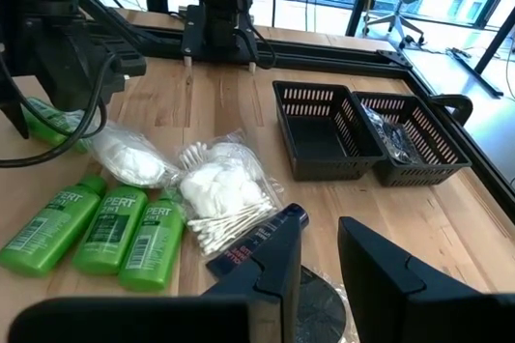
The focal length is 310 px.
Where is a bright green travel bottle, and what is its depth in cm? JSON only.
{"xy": [29, 256], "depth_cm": 23.7}
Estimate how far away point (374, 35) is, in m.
3.211
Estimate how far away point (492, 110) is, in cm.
253.1
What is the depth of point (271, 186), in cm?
36.0
